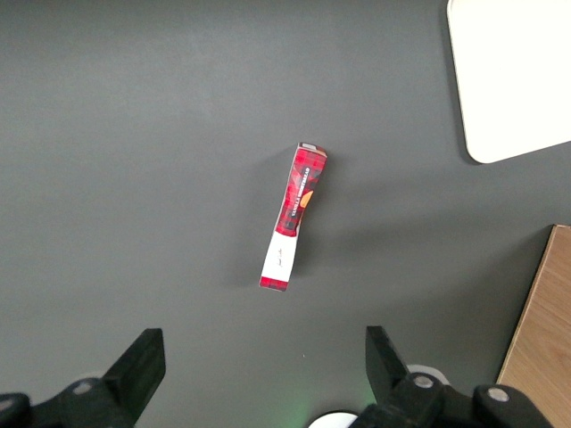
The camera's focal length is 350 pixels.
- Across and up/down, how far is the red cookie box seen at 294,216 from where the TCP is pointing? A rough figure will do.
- 1 inch to the right, 0 inches up
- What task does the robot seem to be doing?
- It seems to be moving in to pick up an item from the grey surface.
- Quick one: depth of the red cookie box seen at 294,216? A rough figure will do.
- 19 inches
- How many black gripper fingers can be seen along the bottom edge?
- There are two black gripper fingers.
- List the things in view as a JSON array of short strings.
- ["red and white box", "grey surface", "white panel with rounded corners", "wooden panel", "black gripper fingers", "white round object"]
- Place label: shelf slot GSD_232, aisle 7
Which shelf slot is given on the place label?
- GSD_232
